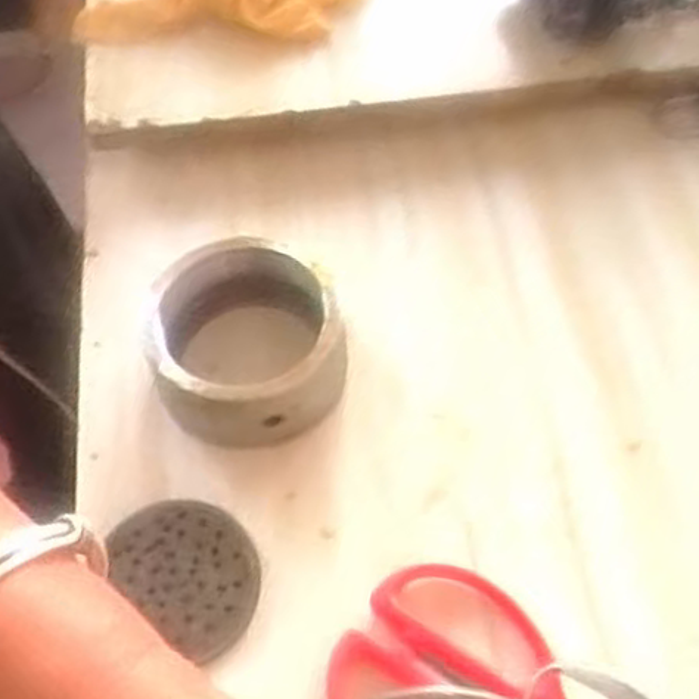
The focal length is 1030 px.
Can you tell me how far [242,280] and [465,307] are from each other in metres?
0.130

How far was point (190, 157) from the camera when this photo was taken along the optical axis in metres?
0.669

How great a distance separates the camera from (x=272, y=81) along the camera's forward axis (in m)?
0.643

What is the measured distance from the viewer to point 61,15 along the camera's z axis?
1488 millimetres

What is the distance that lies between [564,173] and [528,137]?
0.035 m

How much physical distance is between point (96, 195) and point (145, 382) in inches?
6.30

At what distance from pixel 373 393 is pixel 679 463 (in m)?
0.162

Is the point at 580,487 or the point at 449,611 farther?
the point at 580,487

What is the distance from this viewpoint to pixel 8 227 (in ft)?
2.279

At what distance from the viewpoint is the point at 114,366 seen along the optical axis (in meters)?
0.575

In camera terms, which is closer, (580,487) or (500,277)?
(580,487)

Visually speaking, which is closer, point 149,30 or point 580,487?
point 580,487

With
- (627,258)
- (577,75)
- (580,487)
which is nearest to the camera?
(580,487)

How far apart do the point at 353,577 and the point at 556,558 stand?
0.100m

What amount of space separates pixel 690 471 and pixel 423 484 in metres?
0.135

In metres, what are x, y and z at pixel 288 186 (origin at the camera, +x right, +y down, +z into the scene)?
(-0.040, -0.107, 0.669)

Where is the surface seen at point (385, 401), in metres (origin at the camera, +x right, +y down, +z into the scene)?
(0.020, 0.028, 0.561)

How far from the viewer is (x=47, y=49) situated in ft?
5.143

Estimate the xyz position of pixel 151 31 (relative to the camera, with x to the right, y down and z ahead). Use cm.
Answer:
(-13.5, -21.6, 68.6)

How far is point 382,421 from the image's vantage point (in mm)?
553

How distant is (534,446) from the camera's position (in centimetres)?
53.5

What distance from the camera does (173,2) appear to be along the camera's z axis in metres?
0.684

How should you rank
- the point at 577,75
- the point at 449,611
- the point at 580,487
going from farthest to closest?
1. the point at 577,75
2. the point at 580,487
3. the point at 449,611
